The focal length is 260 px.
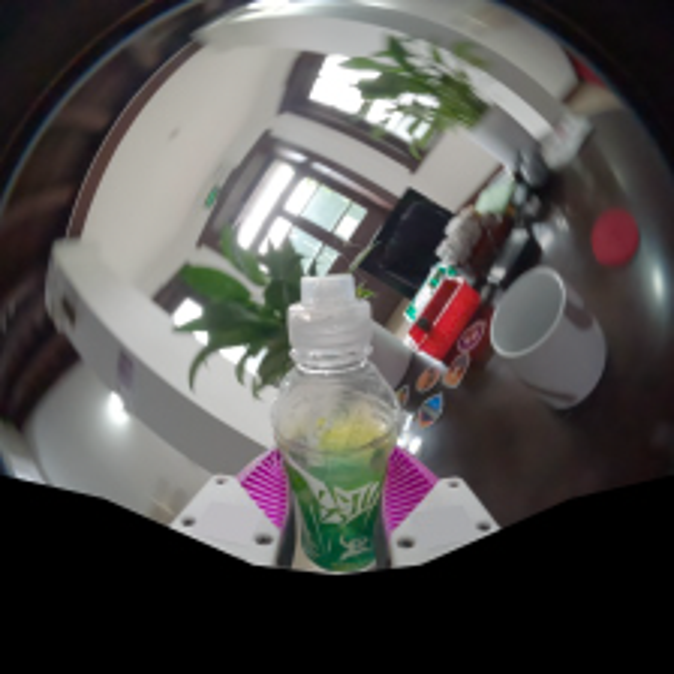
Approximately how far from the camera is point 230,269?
3342mm

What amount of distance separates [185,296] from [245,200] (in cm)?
166.9

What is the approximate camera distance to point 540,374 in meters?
0.147

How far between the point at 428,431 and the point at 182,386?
3.655 feet

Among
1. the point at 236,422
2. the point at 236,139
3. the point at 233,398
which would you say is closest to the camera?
the point at 236,422

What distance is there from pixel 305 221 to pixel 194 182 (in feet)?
5.560

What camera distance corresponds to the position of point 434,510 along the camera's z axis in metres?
0.072

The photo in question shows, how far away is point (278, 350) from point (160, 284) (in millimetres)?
3642

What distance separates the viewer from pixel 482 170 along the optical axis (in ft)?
8.082

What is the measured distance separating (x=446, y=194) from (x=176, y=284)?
12.810 feet

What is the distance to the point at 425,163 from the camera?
262.9 cm

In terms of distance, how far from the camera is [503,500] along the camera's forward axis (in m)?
0.161

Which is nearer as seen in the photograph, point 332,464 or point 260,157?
point 332,464

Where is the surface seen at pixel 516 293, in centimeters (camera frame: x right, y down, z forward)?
(15.5, -3.7, 18.9)

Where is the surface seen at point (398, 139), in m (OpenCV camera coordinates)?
(0.757, -2.467, 2.559)

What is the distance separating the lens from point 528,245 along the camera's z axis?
1.013 ft

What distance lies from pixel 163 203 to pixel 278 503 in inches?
136.13

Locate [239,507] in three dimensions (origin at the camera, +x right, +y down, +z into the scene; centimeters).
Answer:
(-3.6, 6.2, 7.4)

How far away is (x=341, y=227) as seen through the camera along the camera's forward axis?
3442 millimetres

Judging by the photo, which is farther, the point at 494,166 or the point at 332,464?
the point at 494,166

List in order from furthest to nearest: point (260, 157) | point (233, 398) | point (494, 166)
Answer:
1. point (260, 157)
2. point (494, 166)
3. point (233, 398)

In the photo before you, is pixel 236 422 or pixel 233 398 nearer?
pixel 236 422

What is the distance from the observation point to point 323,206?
3.371 metres
